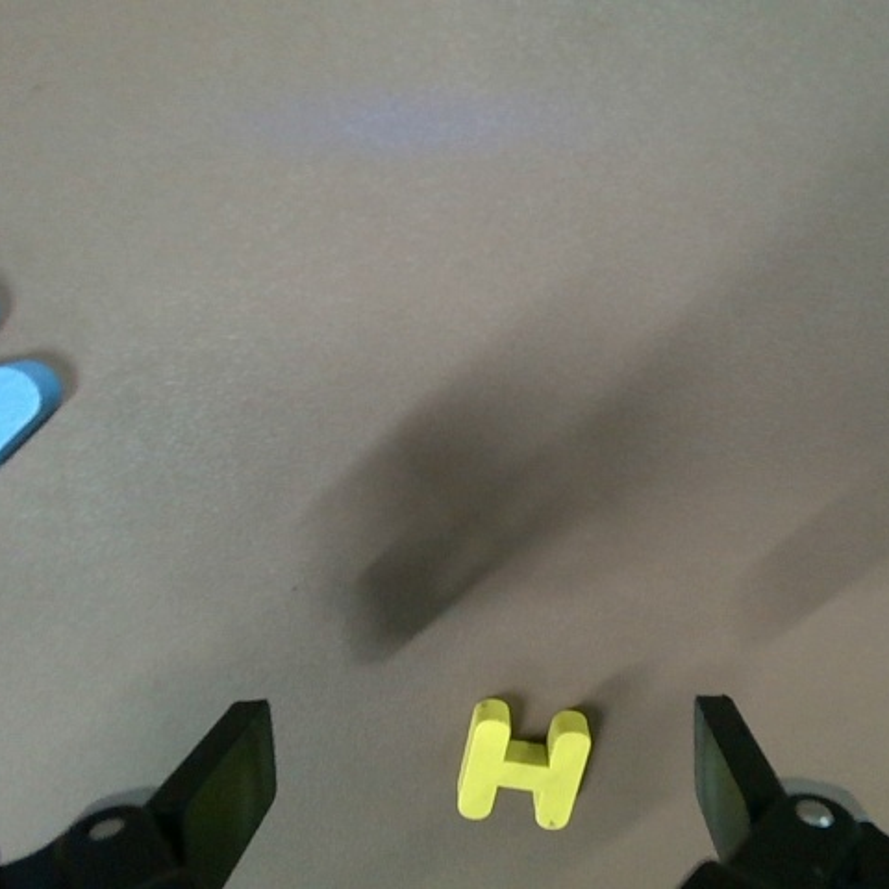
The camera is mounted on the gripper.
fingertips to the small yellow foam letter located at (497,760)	0.02 m.
